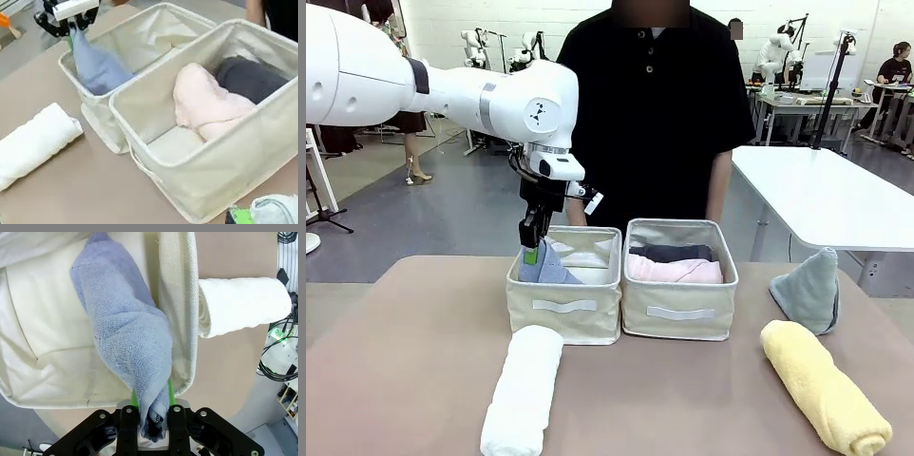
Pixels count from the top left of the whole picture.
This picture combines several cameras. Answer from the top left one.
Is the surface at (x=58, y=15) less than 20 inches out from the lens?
No.
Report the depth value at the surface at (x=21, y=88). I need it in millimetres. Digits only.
1089
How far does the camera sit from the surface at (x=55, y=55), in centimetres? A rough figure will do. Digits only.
116
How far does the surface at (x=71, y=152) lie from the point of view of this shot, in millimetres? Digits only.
812
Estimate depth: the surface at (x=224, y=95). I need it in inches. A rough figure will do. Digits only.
25
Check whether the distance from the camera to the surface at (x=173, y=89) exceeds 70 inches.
No.
